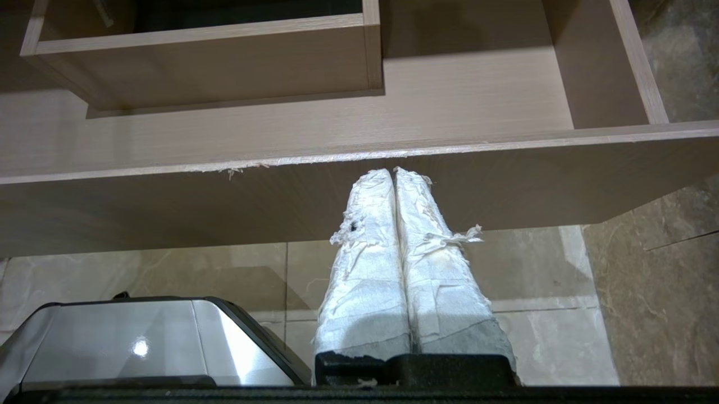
i need the depth for the rectangular boxed cutout at 224,62
I need it in m. A rough figure will do.
Answer:
0.43 metres
Let me know the depth of point 150,237. I need it in m. A rough figure will do.
Answer:
0.41 metres
Say the depth of point 169,86. I need it in m. A rough figure will do.
Answer:
0.46 metres
From where this photo was taken, how far away is point 558,140 in m? A rough figure will do.
Answer:
0.24 metres
If I'm looking through this camera, how far away is point 585,368 in m? A rough figure will do.
Answer:
0.59 metres
please estimate depth for point 35,322
I need it in m. A rough figure will do.
Answer:
0.43 metres
What depth does the camera see point 244,116 at in m? A rough figure will do.
Answer:
0.48 metres
Need depth of point 497,271 from the camera. I need it in m. A rough figure will do.
Answer:
0.63 metres
